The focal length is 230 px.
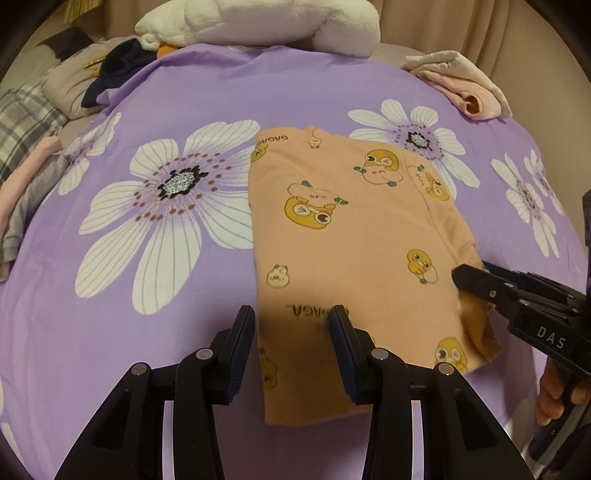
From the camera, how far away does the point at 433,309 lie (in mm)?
123

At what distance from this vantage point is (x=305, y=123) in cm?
27.1

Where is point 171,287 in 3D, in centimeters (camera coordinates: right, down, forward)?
(-8.7, 2.3, 14.3)

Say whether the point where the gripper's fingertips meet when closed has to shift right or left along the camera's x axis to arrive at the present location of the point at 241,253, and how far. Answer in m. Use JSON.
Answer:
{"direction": "left", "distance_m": 0.038}

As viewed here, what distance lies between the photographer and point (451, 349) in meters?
0.11

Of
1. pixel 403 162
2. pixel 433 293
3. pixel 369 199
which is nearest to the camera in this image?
pixel 433 293

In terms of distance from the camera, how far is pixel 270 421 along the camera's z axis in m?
0.10

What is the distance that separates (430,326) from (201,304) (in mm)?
147

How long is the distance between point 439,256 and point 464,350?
70 mm

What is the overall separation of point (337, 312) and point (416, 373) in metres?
0.05

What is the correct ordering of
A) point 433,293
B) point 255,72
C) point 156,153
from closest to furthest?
point 433,293 → point 156,153 → point 255,72

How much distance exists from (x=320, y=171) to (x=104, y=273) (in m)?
0.20

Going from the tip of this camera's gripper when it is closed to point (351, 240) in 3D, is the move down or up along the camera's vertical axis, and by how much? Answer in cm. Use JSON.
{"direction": "up", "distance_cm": 4.3}

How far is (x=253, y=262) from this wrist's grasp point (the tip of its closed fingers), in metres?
0.05

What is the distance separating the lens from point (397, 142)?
273mm

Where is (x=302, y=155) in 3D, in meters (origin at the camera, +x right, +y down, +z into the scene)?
(0.007, -0.084, 0.181)

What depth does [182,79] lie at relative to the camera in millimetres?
282

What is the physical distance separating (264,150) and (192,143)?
0.12 m

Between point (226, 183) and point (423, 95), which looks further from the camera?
point (423, 95)

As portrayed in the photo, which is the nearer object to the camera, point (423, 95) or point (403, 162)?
point (403, 162)

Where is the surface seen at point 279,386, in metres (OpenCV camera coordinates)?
(-0.008, 0.071, 0.107)

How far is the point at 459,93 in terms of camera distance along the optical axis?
1.043 ft

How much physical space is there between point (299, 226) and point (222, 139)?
0.18 meters

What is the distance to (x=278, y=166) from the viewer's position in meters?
0.17

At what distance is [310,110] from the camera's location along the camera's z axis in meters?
0.29

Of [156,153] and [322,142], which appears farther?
[156,153]

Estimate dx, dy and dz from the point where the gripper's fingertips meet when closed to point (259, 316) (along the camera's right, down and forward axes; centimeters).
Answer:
(-1.9, 0.0, -0.7)
